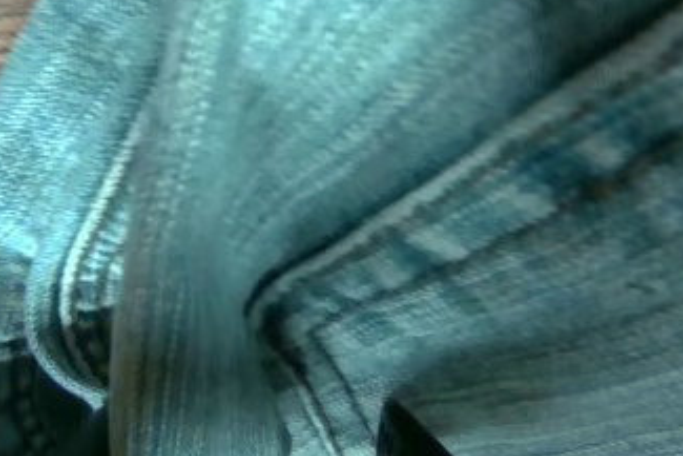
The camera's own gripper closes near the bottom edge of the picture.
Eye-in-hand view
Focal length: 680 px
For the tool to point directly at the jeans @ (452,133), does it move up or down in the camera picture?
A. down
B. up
B. up
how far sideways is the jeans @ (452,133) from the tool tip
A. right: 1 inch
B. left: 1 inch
A. right: 1 inch
